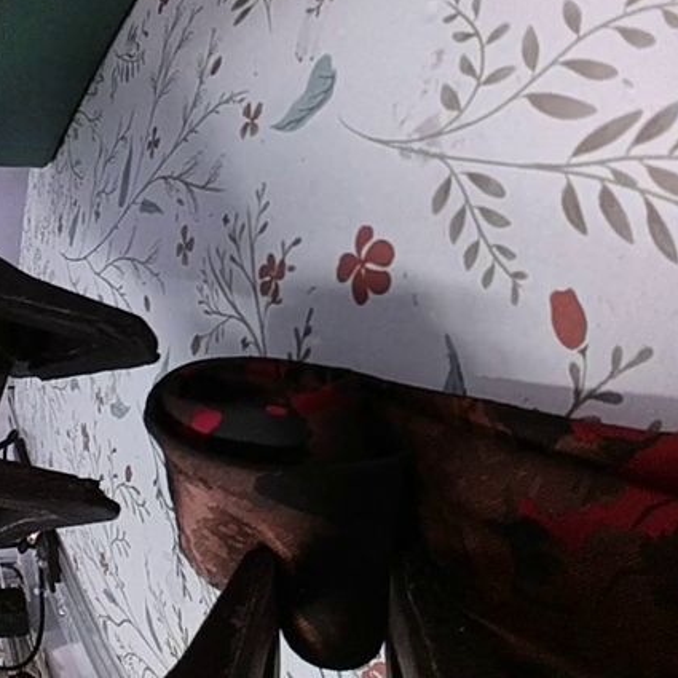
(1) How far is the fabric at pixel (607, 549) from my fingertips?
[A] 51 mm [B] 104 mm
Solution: [A]
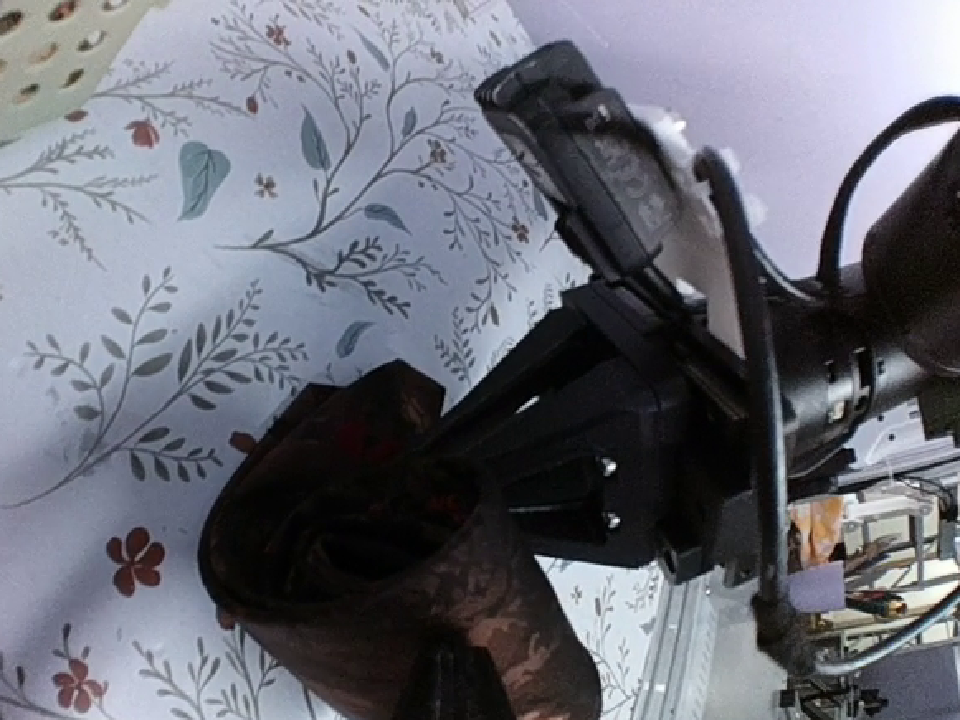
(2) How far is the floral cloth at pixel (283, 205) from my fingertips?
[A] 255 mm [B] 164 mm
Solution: [B]
